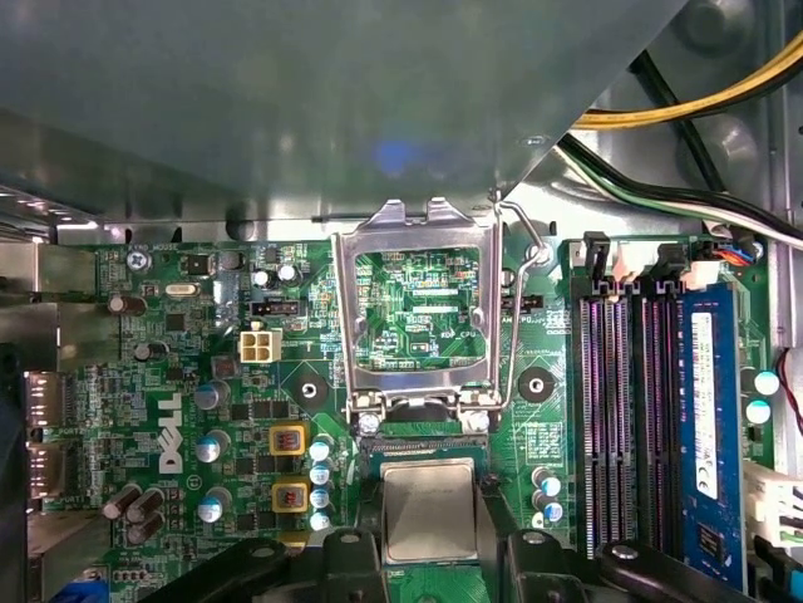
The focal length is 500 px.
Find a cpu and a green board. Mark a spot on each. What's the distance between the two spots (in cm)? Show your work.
Cpu: at (429, 509), depth ≈ 15.6 cm
Green board: at (163, 328), depth ≈ 16.4 cm
Gap in the image plane ≈ 10.4 cm
Depth gap = 16.4 - 15.6 = 0.8 cm
Straight-line distance = √(gap in the image plane² + depth gap²) = √(10.4² + 0.8²) = 10.4 cm
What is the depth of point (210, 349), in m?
0.164
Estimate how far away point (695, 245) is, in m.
0.165
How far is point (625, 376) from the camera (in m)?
0.161
